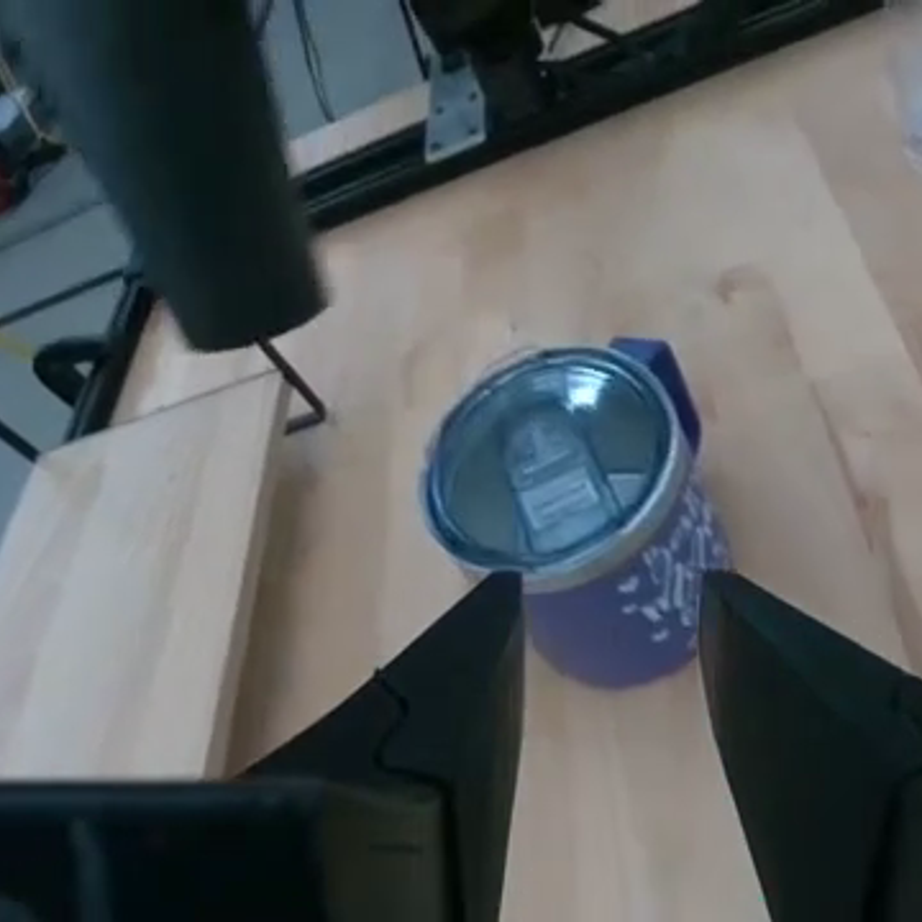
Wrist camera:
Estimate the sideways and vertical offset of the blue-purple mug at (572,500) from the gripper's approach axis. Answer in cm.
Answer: Move 0.1 cm to the right and 5.3 cm down.
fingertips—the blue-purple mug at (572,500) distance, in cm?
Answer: Distance is 18.0 cm.
